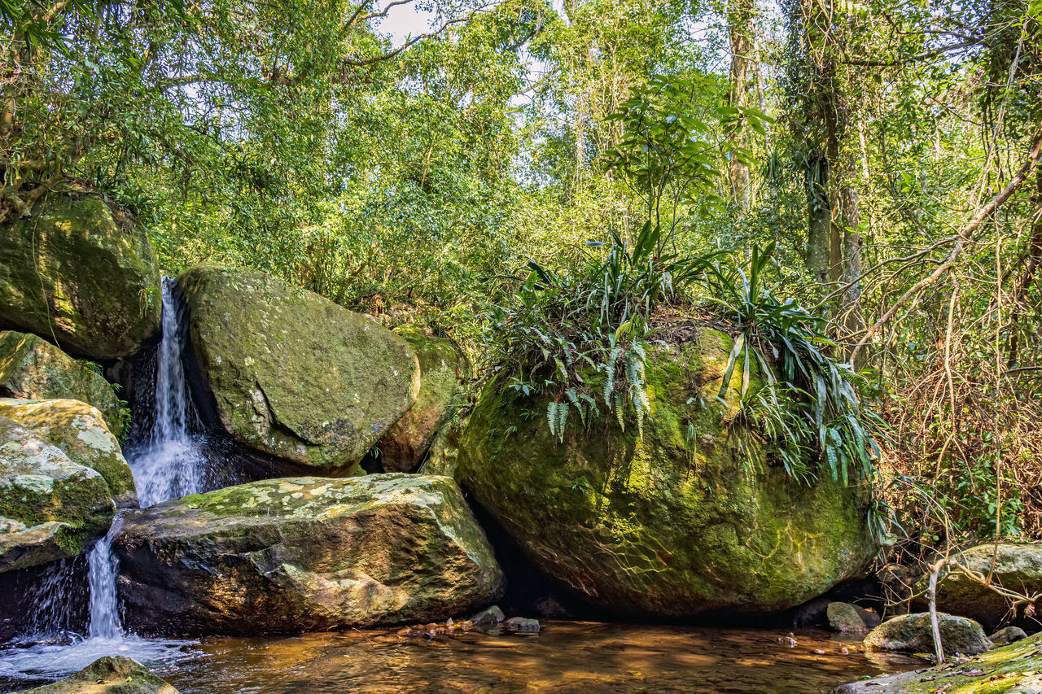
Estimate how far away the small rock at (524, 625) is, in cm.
432.0
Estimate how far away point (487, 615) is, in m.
4.449
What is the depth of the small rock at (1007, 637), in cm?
356.6
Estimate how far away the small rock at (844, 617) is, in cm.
433.2
